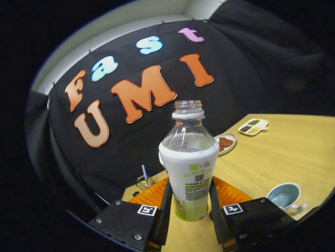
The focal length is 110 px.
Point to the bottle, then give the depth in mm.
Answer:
[189, 164], 85 mm

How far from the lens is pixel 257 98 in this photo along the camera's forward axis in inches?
29.30

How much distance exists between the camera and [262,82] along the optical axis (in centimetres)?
73.6

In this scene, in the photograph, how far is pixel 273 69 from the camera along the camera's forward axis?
1.906ft

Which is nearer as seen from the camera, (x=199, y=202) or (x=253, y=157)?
(x=199, y=202)

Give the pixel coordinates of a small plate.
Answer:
(226,143)

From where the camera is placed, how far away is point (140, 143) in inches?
26.61

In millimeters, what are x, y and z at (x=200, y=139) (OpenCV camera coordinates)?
(28, 13, 93)

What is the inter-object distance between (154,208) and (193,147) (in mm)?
68

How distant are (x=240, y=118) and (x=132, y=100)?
77.7 centimetres

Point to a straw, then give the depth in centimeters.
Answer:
[143,170], 52.4 centimeters

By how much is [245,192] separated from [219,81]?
79.1cm

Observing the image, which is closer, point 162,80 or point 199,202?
point 199,202

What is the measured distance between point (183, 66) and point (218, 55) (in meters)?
0.356

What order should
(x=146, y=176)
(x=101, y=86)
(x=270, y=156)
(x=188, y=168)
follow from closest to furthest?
(x=188, y=168), (x=270, y=156), (x=146, y=176), (x=101, y=86)

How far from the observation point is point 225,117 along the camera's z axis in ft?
2.377

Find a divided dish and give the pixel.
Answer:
(253, 127)

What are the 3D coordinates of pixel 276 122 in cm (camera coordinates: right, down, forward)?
(58.7, -2.8, 41.1)

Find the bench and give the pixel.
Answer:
(288, 154)

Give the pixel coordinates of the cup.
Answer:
(285, 196)

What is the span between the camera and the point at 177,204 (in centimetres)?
11.8

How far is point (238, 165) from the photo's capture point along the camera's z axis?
353 mm

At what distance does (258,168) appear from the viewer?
0.274 m
